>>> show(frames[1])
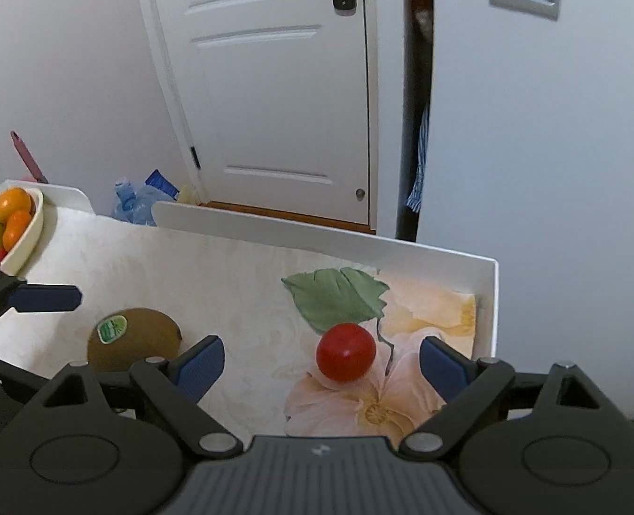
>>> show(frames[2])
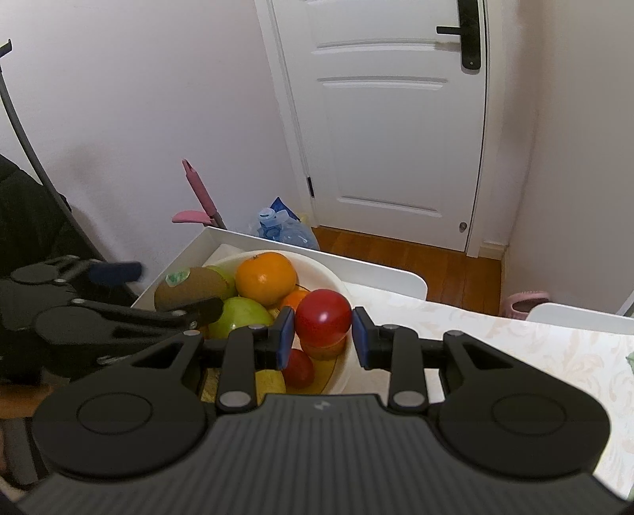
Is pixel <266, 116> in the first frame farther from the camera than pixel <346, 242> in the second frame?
no
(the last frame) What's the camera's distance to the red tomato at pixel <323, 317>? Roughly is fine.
0.13 meters
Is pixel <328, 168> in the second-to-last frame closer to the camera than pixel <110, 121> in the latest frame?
no
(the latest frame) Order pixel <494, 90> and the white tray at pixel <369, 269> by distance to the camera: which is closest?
the white tray at pixel <369, 269>
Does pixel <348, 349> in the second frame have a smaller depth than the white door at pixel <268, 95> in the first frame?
yes
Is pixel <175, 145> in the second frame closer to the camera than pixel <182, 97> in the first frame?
yes
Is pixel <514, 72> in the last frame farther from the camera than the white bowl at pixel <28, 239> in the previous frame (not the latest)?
yes
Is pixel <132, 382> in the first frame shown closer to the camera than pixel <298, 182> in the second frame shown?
yes
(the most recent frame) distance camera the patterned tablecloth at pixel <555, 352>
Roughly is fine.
0.19 meters
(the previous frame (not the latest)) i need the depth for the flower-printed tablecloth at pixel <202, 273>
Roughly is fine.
0.26 meters
